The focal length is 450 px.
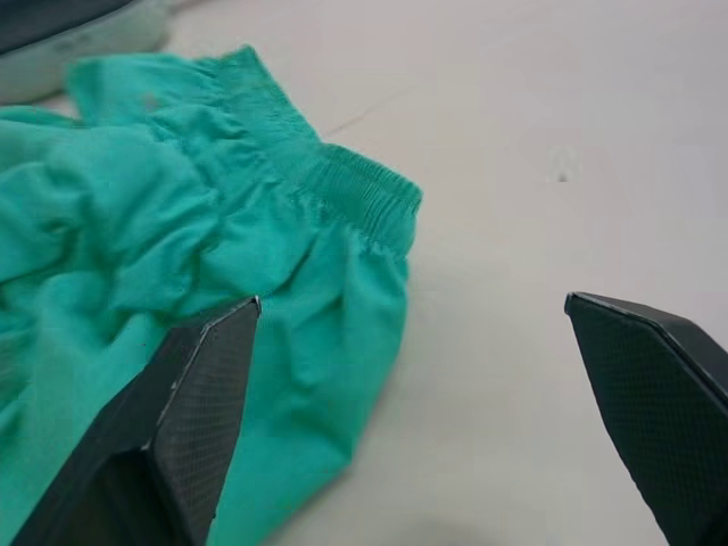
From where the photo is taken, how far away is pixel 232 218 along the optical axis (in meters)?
0.167

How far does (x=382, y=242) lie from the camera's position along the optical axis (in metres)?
0.153

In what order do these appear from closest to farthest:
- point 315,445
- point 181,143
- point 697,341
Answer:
point 697,341 < point 315,445 < point 181,143

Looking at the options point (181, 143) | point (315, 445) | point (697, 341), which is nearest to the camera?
point (697, 341)

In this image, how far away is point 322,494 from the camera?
0.129 meters

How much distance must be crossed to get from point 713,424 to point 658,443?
0.013 meters

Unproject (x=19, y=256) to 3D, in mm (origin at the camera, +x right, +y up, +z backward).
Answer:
(-121, 5, -155)

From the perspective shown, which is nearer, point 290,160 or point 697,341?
point 697,341

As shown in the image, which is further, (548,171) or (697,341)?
(548,171)

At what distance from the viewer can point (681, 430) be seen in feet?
0.216

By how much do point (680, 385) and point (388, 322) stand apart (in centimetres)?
8.3

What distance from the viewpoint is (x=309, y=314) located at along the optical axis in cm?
14.3

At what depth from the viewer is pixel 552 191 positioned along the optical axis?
0.710ft

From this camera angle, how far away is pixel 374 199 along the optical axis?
0.161 m

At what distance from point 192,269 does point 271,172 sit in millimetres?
56

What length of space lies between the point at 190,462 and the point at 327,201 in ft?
0.394

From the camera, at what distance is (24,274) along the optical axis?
0.156 metres

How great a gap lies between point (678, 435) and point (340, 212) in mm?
124

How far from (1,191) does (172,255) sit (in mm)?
68

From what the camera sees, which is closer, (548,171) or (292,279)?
(292,279)

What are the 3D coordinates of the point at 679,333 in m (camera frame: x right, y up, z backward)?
(0.051, -0.010, -0.070)

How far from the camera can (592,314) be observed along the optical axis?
0.298 ft

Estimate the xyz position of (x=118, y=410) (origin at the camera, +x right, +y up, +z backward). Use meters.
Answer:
(-0.034, -0.019, -0.061)
